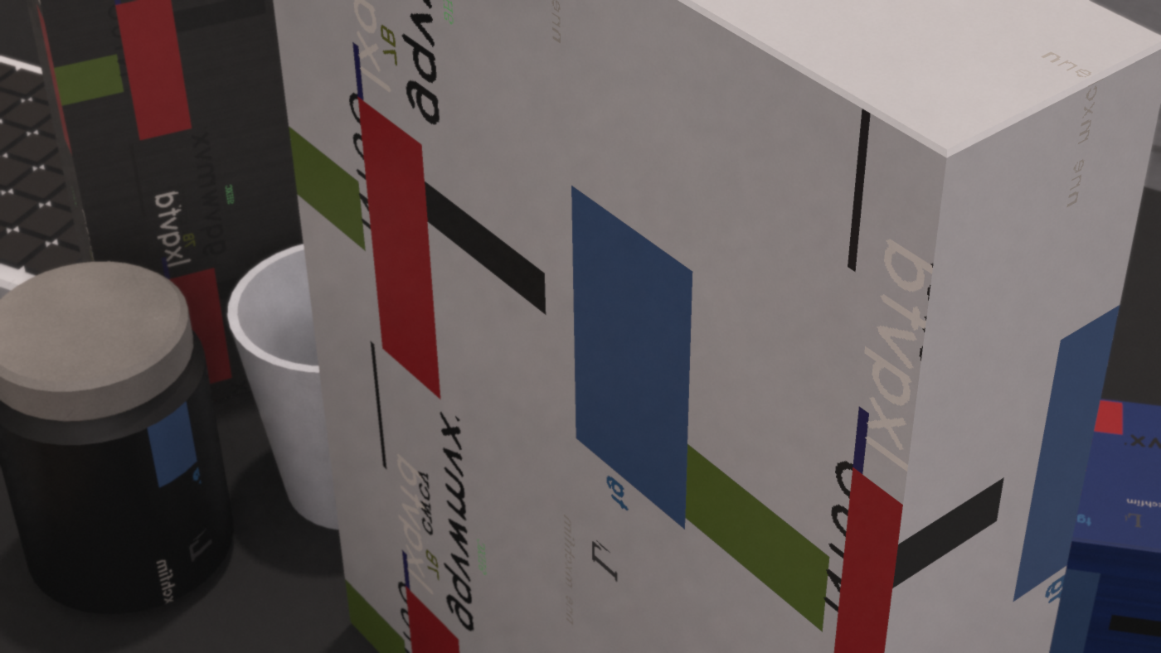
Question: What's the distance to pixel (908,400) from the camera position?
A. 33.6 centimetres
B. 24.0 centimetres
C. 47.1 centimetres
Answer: A.

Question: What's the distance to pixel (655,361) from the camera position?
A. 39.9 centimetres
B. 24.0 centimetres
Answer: A.

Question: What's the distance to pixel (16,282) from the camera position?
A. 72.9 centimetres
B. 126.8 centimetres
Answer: A.

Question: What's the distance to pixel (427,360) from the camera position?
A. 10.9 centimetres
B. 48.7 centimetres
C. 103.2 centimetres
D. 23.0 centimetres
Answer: B.

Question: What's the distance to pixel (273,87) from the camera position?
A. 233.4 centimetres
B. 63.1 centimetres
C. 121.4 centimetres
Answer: B.

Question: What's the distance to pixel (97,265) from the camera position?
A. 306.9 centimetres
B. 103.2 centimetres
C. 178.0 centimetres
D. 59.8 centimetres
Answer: D.

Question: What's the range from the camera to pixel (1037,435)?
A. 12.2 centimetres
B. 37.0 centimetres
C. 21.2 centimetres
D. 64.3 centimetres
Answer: B.

